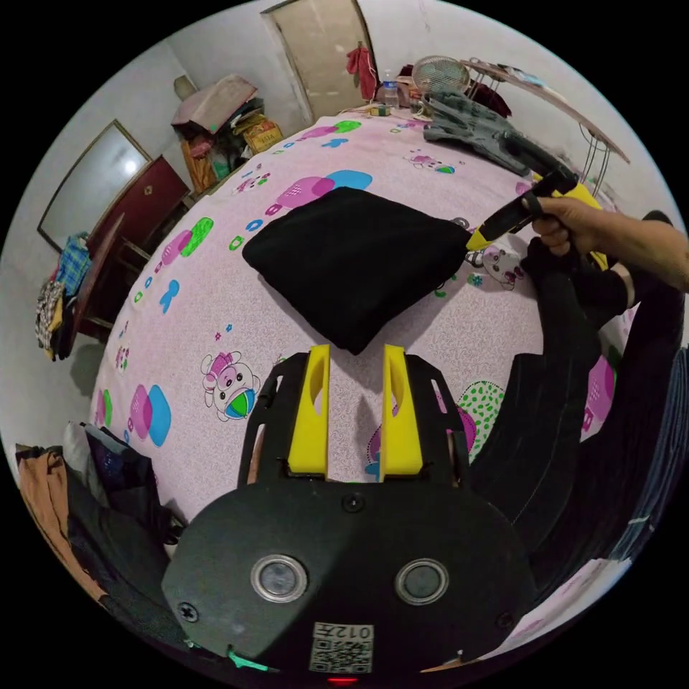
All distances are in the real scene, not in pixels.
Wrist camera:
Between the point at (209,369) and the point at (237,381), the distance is 8.3 centimeters.
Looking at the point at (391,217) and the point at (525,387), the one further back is the point at (391,217).
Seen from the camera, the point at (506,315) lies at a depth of 30.1 centimeters.
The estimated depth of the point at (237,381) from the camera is 34.8 centimeters.
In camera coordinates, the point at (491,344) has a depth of 29.4 centimeters.
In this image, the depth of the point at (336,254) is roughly 28.6 centimeters.
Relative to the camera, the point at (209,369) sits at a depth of 36.5 centimeters.
